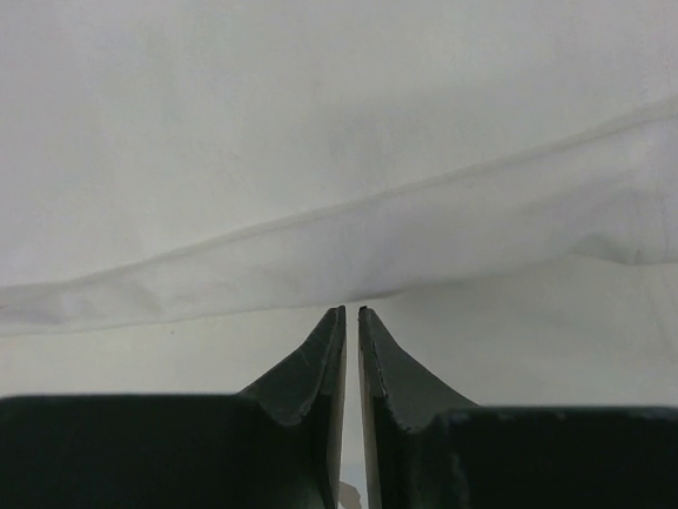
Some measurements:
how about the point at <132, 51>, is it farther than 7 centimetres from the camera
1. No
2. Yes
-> 2
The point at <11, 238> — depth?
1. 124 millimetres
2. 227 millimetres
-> 2
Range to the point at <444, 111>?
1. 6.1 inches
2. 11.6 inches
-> 1
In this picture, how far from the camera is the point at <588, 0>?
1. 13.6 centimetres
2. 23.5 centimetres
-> 1
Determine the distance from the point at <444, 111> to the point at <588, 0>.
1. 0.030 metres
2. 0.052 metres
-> 2
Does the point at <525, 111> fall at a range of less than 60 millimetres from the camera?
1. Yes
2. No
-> 2
